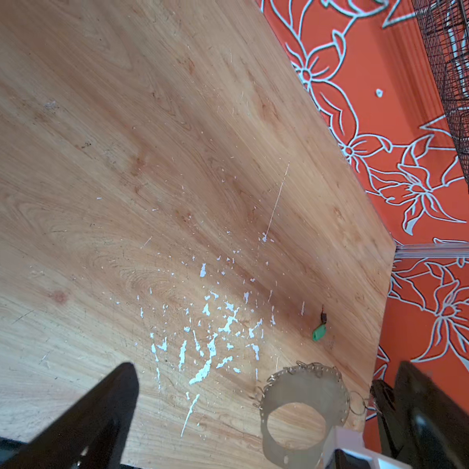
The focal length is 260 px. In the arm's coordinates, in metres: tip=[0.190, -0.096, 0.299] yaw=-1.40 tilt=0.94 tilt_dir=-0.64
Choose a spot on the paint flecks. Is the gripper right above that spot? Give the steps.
Paint flecks: at (228, 323)
Going straight down, the gripper lands at: (82, 298)
Error right in the picture ≈ 0.203 m
Error up in the picture ≈ -0.056 m
Picture right, in the arm's axes = (cos(yaw), sin(yaw)) = (cos(-1.40), sin(-1.40)) = (0.170, -0.985)
Picture up, in the arm's axes = (-sin(yaw), cos(yaw)) = (0.985, 0.170)
Move = error right * picture right + error up * picture up = 0.203 * (0.170, -0.985) + (-0.056) * (0.985, 0.170) = (-0.021, -0.209) m
New position = tip + move = (0.190, -0.096) + (-0.021, -0.209) = (0.169, -0.305) m
Distance to move = sqrt((-0.021)^2 + (-0.209)^2) = 0.210 m
Lined up (within 0.02 m)? 0.210 >= 0.02, so no
